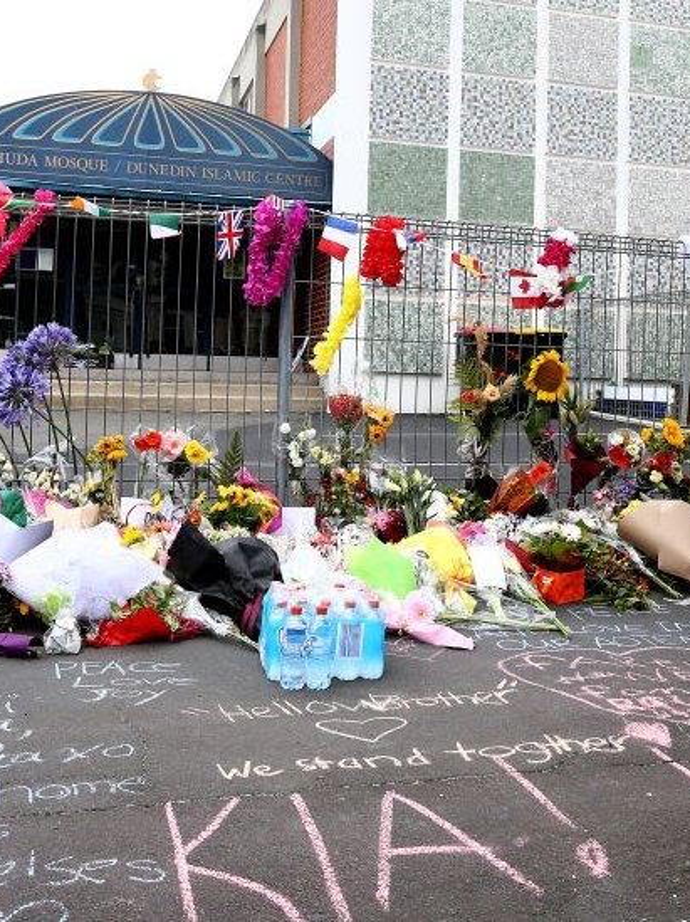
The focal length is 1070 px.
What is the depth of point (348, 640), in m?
4.836
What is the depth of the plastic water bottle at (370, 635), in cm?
489.8
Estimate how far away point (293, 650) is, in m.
4.742
